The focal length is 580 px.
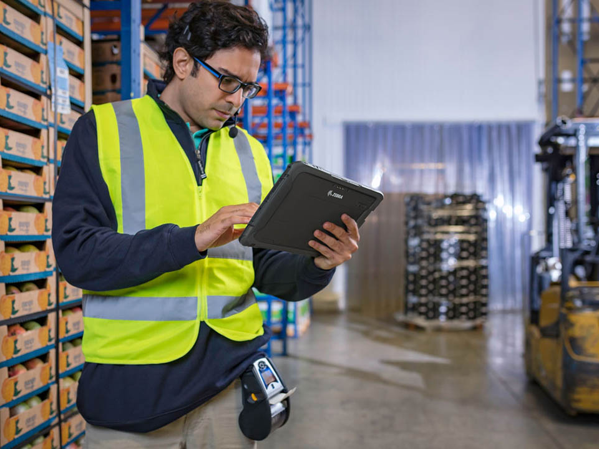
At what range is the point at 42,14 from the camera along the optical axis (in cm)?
290

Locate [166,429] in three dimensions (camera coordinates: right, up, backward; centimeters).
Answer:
(-35, -53, -152)

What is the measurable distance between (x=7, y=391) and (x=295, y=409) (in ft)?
11.3

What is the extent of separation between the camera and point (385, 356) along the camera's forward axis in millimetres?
8116

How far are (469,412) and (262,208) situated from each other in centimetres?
488

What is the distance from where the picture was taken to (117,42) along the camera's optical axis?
3.55m

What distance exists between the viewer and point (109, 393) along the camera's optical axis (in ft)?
4.89

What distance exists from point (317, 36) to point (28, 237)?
1126 cm

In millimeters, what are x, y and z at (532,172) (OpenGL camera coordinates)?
(5203, 1163, -12984)

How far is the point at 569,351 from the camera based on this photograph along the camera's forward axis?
16.3 ft

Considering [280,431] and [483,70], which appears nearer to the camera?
[280,431]

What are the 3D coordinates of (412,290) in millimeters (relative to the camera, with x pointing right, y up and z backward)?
(2077, -1218, -10680)

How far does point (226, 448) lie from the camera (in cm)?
160

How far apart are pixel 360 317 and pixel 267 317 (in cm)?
449

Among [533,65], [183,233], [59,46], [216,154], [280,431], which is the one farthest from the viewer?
[533,65]

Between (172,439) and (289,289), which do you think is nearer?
(172,439)

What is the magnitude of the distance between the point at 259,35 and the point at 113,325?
2.93 feet

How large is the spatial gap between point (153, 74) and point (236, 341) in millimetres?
2608

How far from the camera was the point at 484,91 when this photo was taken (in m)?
12.9

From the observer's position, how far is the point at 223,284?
1.59m

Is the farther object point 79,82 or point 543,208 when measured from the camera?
point 543,208

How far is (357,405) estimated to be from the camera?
5824 millimetres

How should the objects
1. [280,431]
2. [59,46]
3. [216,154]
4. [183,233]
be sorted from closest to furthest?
1. [183,233]
2. [216,154]
3. [59,46]
4. [280,431]
